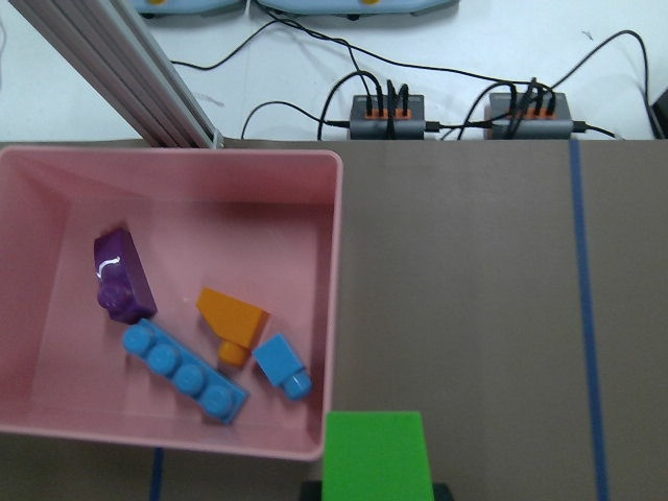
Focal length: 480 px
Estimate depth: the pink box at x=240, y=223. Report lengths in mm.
506 millimeters.
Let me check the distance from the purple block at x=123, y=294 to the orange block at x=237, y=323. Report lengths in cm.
Straight line: 10.7 centimeters.
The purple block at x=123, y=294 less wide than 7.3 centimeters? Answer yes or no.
yes
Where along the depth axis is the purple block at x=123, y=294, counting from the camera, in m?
0.443 meters or so.
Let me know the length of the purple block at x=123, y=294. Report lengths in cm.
close to 9.6 centimeters
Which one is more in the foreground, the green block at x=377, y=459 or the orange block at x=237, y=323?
Closer: the green block
